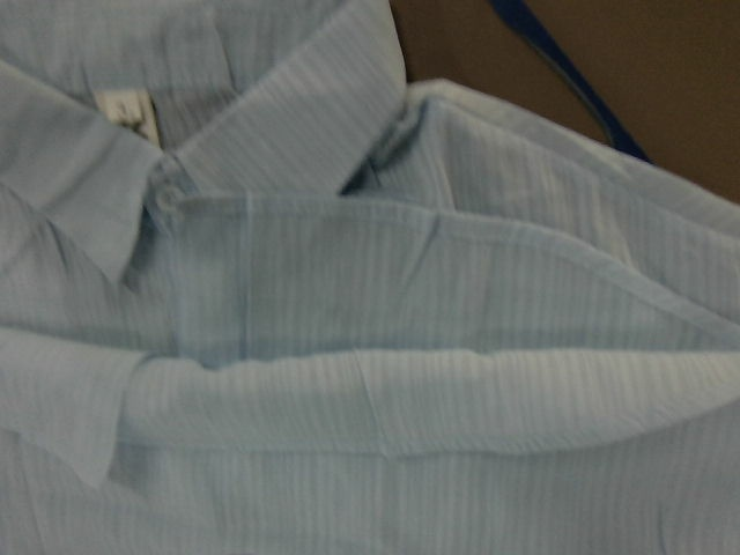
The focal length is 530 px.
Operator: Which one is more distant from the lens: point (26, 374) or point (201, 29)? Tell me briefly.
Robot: Point (26, 374) sits farther back.
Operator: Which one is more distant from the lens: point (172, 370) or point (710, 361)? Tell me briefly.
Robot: Point (172, 370) sits farther back.
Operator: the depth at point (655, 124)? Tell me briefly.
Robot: Looks like 209 millimetres.
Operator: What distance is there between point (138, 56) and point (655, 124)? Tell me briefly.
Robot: Straight line: 211 millimetres.
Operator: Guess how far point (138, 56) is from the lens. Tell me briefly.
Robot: It's about 222 millimetres away.
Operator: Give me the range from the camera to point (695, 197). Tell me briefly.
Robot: 214 millimetres.
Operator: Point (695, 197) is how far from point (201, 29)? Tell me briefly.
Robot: Roughly 210 millimetres.
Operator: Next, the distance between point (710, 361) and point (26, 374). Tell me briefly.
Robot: I'd say 313 millimetres.
